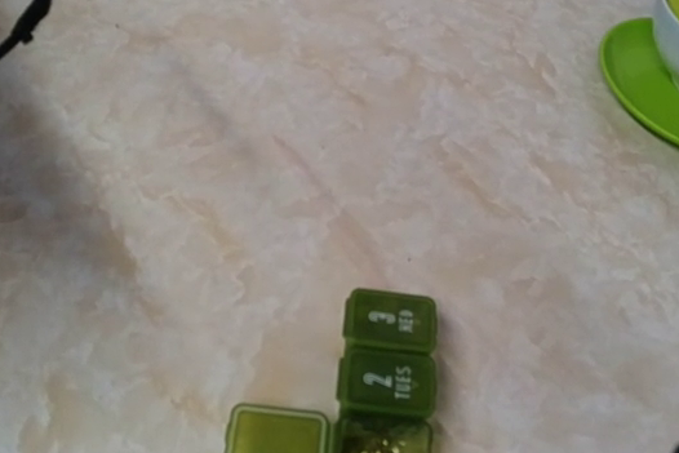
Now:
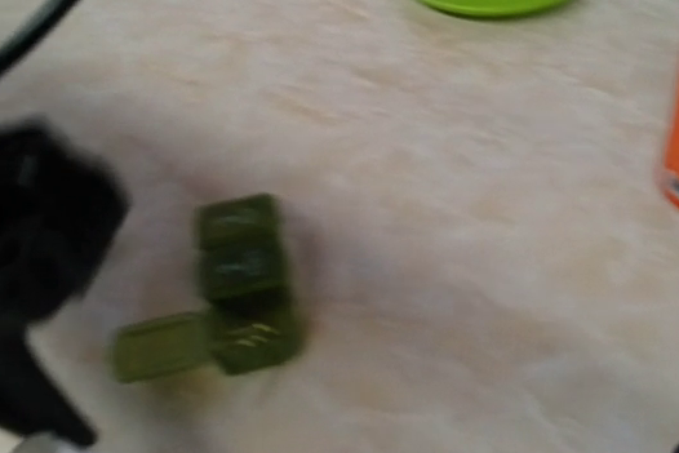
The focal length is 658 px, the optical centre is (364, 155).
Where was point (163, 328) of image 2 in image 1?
[289, 420]
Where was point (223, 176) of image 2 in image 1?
[374, 235]
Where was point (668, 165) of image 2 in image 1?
out of view
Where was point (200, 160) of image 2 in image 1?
[352, 205]
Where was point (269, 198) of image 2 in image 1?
[430, 304]
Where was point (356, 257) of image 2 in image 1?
[494, 392]
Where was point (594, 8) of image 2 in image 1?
out of view
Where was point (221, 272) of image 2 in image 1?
[366, 381]
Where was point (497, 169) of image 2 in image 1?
[650, 338]
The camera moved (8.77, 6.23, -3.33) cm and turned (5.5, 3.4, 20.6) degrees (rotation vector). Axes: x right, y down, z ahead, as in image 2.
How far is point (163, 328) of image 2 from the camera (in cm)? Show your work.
In image 1: (289, 420)
Lens distortion: too large to triangulate
Depth by eye ≈ 27.8 cm
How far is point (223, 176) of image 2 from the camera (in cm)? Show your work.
In image 1: (374, 235)
Lens distortion: small
With the camera's turn undone = (374, 235) rotated by (-5.5, -3.4, -20.6) degrees = (375, 297)
Disparity in x = 375 − 223 = 152 px
Pixels from centre = 375 − 364 = 11 px
Depth = (focal length × move right − pixels from centre × move ahead) / disparity = (658 × 8.77 − 11 × (-3.33)) / 152 = (5770.66 − (-36.63)) / 152 = 5807.29 / 152 = 38.2 cm
